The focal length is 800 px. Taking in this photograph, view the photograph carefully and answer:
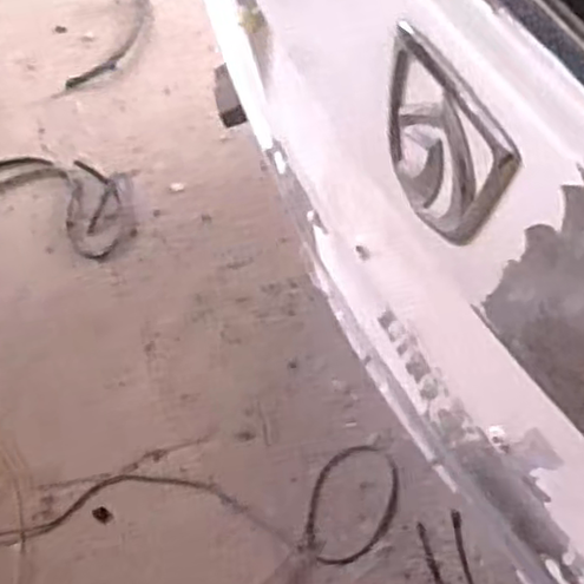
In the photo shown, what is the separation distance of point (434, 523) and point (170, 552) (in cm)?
48.7

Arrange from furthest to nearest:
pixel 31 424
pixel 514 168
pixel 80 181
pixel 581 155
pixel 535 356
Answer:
pixel 80 181
pixel 31 424
pixel 535 356
pixel 514 168
pixel 581 155

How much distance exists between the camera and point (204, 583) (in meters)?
1.44

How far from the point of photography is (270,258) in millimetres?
1643

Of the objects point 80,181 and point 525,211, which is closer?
point 525,211

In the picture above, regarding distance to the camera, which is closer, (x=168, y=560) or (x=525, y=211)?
(x=525, y=211)

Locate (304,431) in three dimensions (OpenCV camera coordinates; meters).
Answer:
(0.025, 0.266, 1.516)

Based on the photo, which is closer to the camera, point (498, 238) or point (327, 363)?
point (498, 238)

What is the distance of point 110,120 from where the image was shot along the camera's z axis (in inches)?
75.44

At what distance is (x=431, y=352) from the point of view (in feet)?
2.47

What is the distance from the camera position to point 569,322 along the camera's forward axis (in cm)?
42.2

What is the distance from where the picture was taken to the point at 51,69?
1.99m

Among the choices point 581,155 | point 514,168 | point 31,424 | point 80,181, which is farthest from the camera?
point 80,181

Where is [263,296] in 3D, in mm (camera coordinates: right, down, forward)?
(-57, 10, 1624)

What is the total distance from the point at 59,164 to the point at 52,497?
0.78m

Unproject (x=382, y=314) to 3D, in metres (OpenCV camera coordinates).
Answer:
(0.092, 0.023, 0.803)

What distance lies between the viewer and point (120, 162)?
6.103 feet

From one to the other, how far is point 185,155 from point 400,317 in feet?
3.80

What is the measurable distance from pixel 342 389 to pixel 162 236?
0.55 metres

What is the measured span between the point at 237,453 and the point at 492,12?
48.10 inches

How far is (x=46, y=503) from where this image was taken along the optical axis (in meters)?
1.53

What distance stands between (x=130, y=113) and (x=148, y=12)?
30.7cm

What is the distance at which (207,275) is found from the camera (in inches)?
65.96
